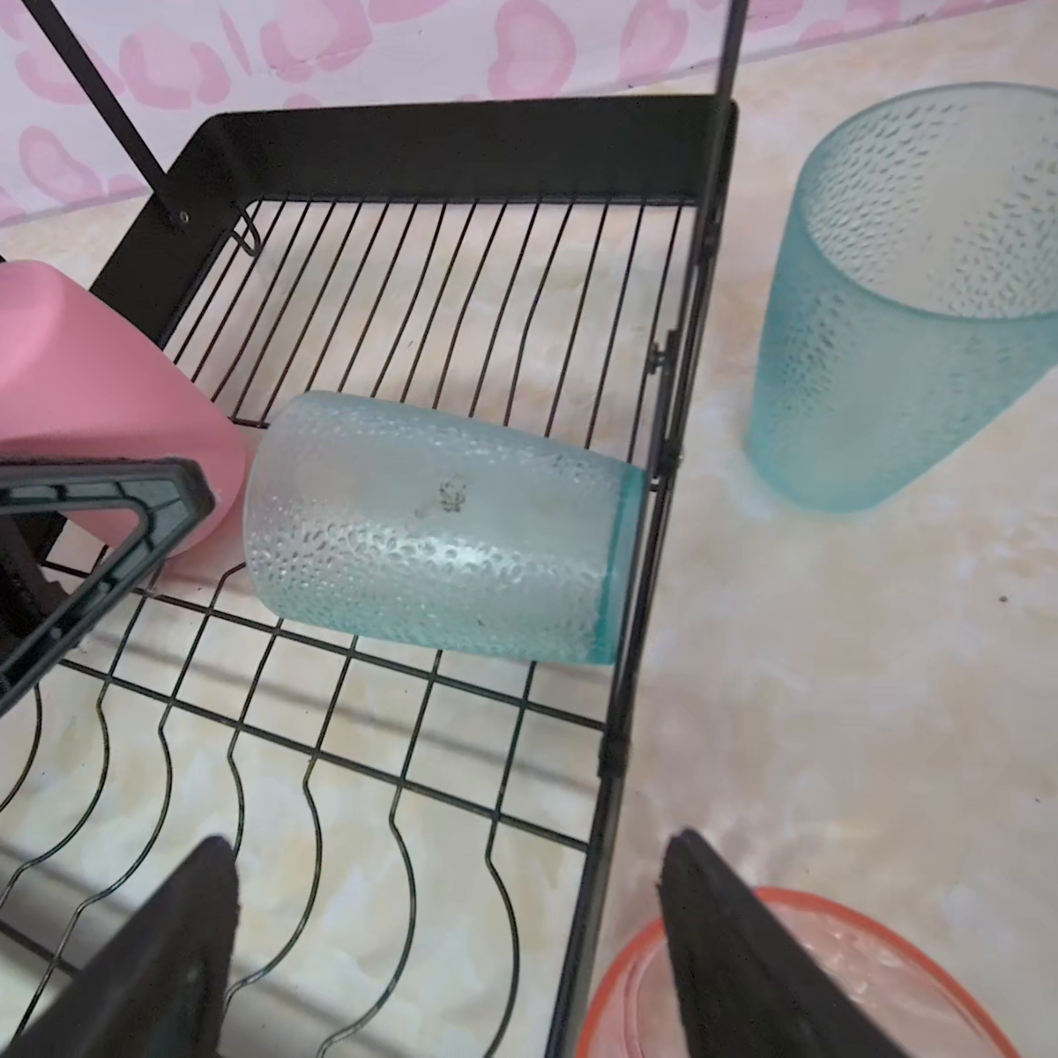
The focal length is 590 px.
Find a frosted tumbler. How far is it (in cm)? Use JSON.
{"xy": [990, 207], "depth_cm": 17.7}
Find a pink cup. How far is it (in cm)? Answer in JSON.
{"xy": [38, 368], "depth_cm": 21.0}
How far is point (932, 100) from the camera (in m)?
0.162
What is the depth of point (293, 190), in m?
0.381
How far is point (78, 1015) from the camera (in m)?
0.062
